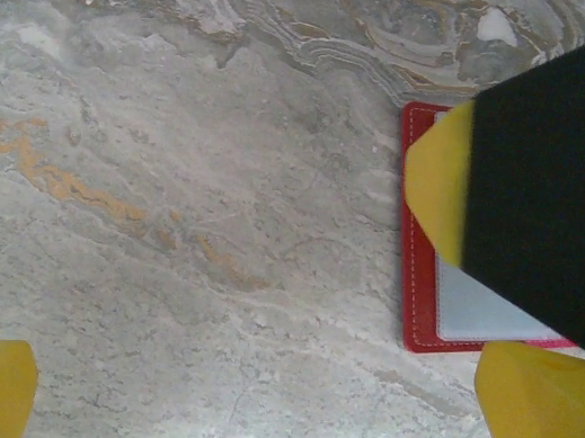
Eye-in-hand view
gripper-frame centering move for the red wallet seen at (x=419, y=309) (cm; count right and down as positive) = [+7, +5]
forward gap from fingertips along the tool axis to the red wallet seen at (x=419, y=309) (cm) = 7
